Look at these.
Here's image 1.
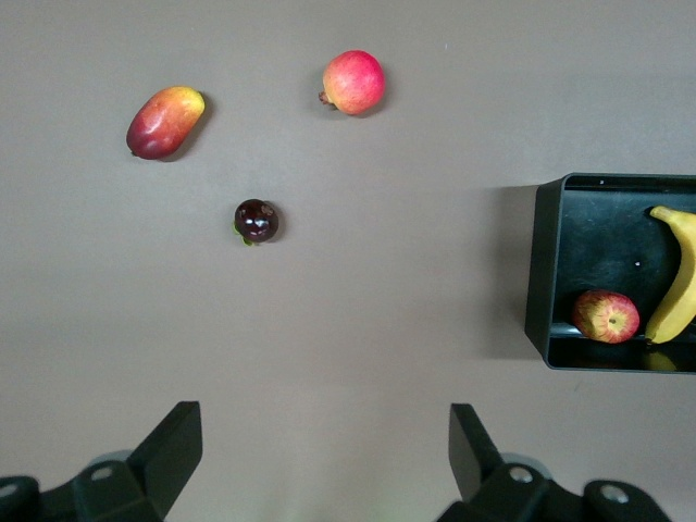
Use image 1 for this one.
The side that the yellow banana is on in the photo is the right.
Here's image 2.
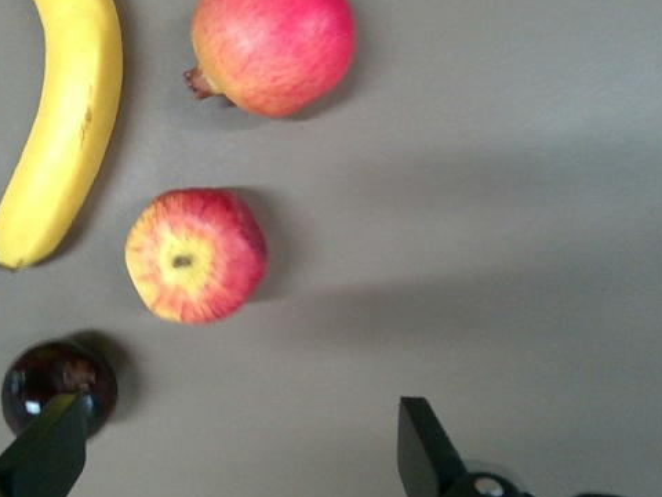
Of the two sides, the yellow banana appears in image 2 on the left.
